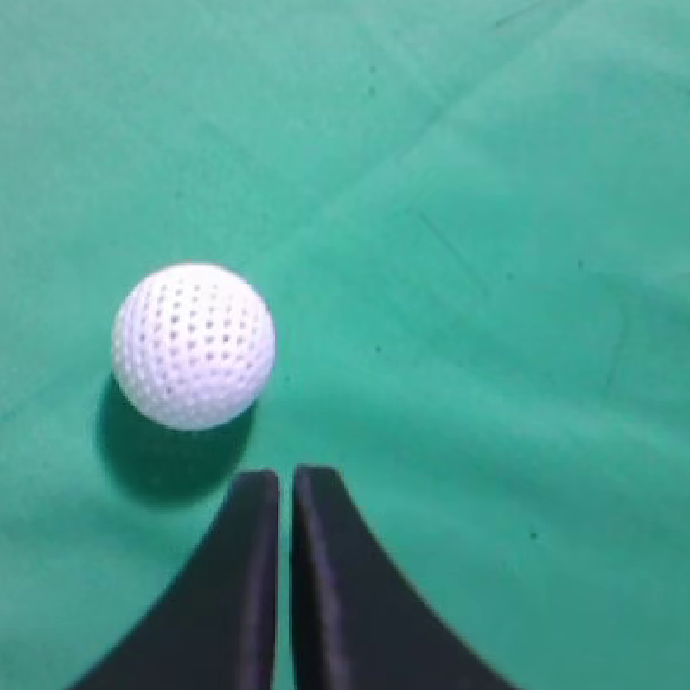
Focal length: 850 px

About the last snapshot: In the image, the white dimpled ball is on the left.
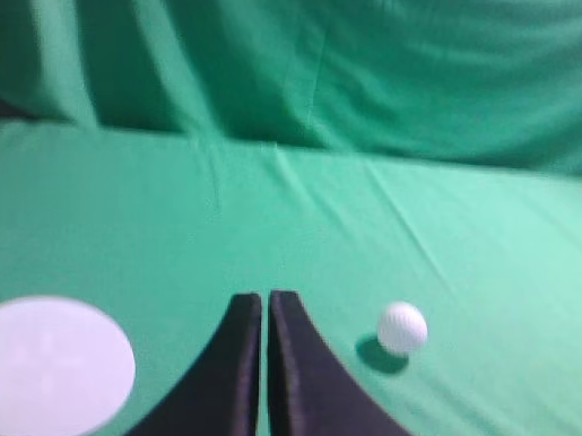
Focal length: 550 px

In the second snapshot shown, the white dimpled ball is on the right.
